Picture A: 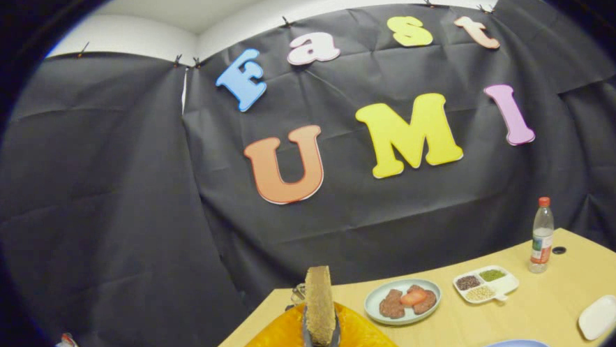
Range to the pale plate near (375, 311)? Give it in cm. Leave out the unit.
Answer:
45
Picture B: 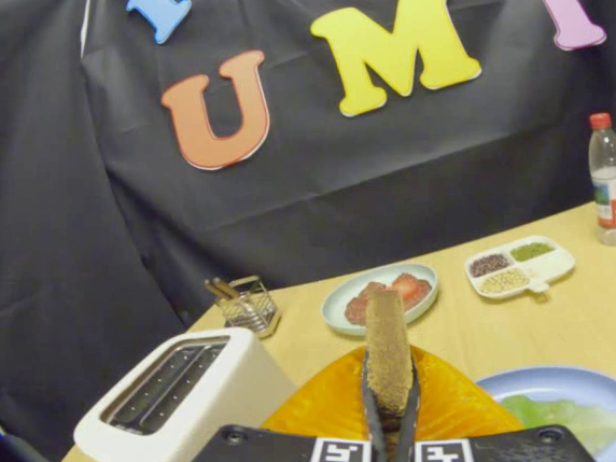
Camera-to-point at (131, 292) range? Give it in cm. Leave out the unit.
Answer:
89
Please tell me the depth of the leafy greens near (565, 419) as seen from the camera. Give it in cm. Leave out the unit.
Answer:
17
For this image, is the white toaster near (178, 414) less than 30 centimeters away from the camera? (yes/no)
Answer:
yes
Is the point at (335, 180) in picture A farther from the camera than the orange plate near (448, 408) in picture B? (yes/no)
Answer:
yes
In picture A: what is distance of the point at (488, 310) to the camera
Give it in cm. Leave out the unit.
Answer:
28
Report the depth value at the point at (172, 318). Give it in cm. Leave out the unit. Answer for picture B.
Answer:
97
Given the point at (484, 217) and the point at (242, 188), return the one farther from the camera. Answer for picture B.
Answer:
point at (242, 188)
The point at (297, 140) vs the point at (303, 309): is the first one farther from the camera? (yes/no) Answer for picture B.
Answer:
yes
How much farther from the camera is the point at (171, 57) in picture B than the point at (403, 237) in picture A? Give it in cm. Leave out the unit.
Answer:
11
